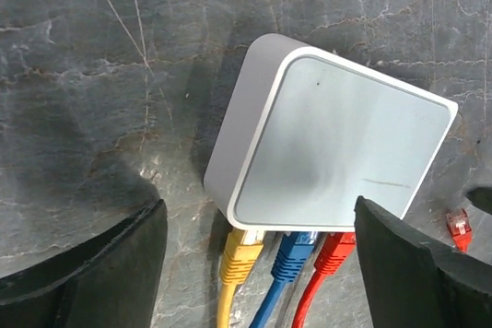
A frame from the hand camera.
Query: Towing the red plug at (459, 227) and the white rectangular plastic switch away from the lens together, is the white rectangular plastic switch the trailing one?
Result: Yes
Query: Rotate this image 180 degrees: would the red plug at (459, 227) then appear higher than the white rectangular plastic switch?
Result: Yes
Query: A robot ignoring depth compares the image sizes of the red plug at (459, 227) and the yellow plug at (244, 240). Would it underestimate or overestimate the true size of the yellow plug at (244, 240) relative to the red plug at (459, 227)?
Result: Overestimate
Query: Would turning the camera left swing it away from or toward the white rectangular plastic switch?
Result: Away from
Query: Counting objects from the left edge of the photo, would the white rectangular plastic switch be counted before the red plug at (459, 227)?
Result: Yes
Query: With pixel x growing to the right, is the x of the yellow plug at (244, 240) minus the x of the red plug at (459, 227) negative or positive?
Result: Negative
